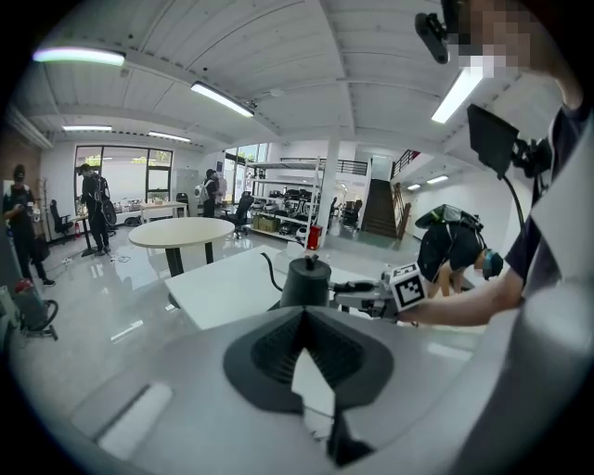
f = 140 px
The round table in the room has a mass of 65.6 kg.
Give me the depth of the point near 306,283. [m] Digits only.

0.29

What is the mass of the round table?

65.6 kg

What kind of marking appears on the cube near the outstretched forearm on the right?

A black-and-white square marker pattern

What is the direct line distance between the point near 306,283 and pixel 186,187 (m)? Digits only.

5.79

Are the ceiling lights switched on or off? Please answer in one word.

On

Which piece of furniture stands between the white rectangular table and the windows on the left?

A round table

How far does pixel 232,127 lie from the point of view of this shot (m)? Digits only.

2.95

